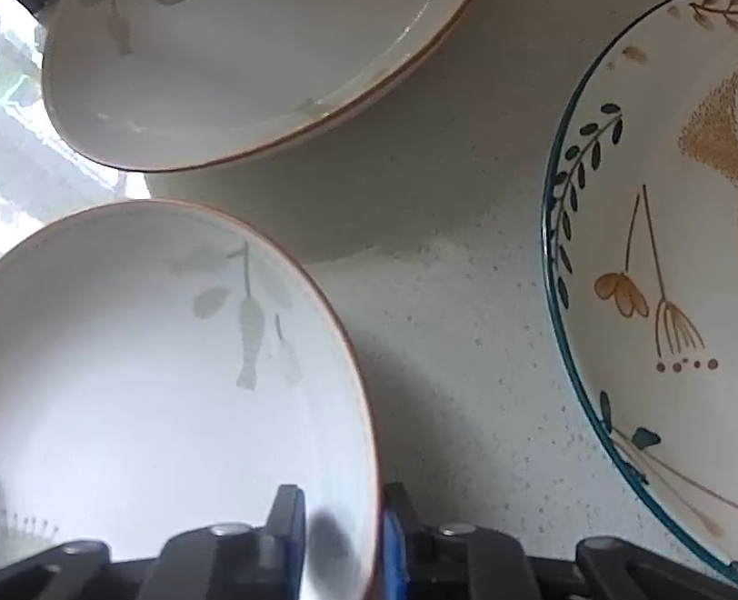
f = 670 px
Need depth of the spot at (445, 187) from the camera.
20.9 centimeters
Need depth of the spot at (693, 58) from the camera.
17.7 centimeters
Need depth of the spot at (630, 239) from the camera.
17.5 centimeters
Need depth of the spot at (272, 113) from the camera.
23.4 centimeters
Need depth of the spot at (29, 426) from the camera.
19.3 centimeters
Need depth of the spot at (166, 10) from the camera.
27.0 centimeters
